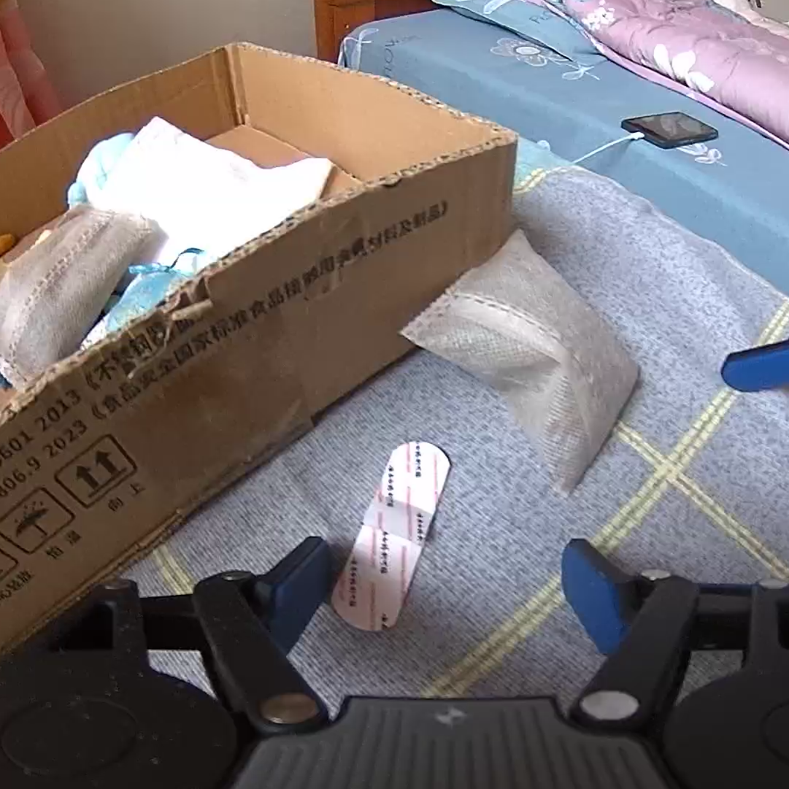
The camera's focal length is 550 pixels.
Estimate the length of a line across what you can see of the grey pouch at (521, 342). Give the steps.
Physical size ≈ 7.4 cm
Edges: (458, 279), (610, 431)
Apparent size = √((610 - 458)² + (431 - 279)²) = 215 px
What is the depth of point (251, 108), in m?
0.296
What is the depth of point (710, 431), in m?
0.195
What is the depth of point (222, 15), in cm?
83.4
